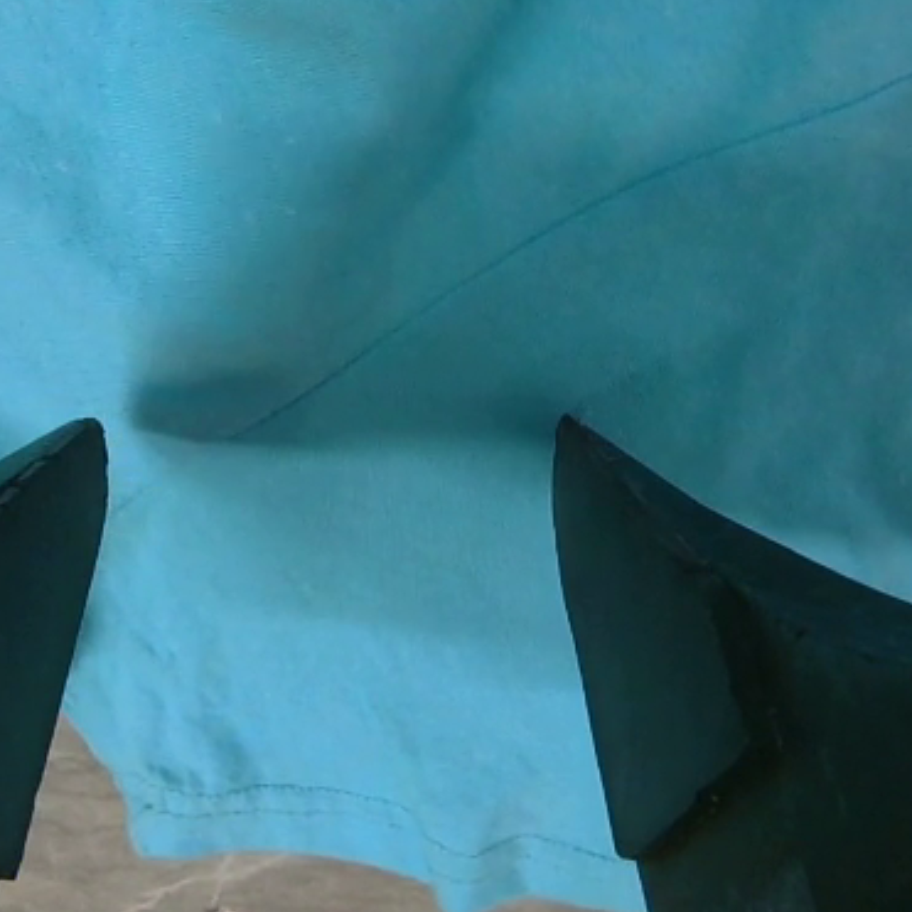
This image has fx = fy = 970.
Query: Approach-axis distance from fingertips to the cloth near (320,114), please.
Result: 26 millimetres
